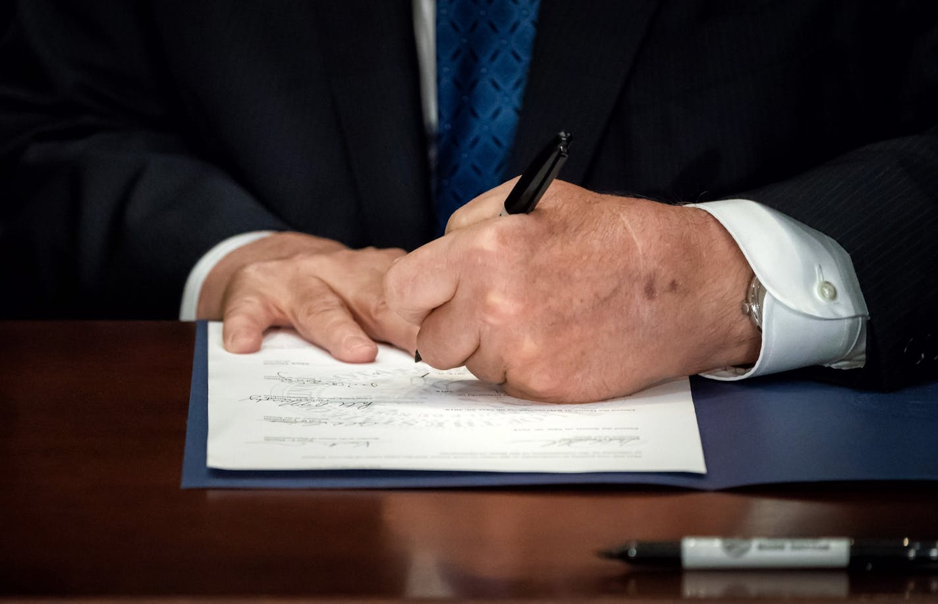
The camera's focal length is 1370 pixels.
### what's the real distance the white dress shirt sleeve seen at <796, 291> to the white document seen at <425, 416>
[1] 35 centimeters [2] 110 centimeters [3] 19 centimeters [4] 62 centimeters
[3] 19 centimeters

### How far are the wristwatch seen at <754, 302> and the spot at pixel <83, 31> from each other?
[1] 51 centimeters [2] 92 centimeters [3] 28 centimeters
[1] 51 centimeters

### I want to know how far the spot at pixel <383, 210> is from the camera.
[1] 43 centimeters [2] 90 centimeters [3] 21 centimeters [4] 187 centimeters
[2] 90 centimeters

